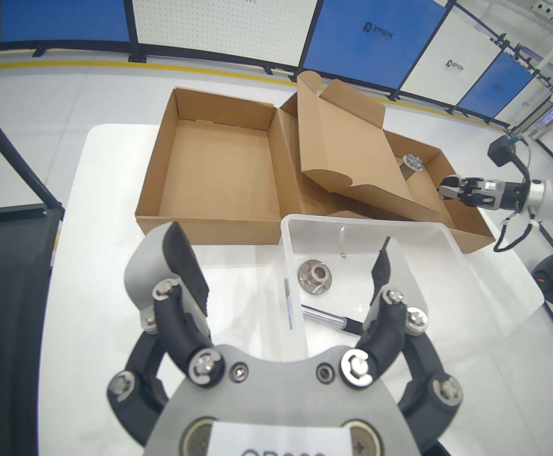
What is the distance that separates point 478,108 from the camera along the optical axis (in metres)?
2.883

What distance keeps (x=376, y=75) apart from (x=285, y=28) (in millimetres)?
1152

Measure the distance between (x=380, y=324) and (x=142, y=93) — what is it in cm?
191.7

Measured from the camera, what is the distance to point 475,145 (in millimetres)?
2488

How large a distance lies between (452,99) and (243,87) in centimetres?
292.3

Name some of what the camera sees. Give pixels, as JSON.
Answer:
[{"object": "clear bin", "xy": [371, 224]}]

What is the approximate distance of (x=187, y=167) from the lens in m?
0.392

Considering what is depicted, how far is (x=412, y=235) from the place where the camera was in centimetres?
35.0

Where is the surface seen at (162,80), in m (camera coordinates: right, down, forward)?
(-0.848, -1.133, 1.505)

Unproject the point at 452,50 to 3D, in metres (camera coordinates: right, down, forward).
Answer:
(1.985, -1.994, 2.031)

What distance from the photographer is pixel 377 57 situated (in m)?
1.974

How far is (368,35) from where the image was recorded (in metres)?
1.779

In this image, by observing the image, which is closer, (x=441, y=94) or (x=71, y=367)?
(x=71, y=367)

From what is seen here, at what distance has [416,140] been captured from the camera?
0.559 m

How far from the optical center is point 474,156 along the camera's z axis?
7.501ft

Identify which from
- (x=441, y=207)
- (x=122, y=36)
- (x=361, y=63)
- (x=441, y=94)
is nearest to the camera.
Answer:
(x=441, y=207)

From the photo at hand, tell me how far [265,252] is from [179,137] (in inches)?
12.14

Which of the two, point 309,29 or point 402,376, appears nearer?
point 402,376
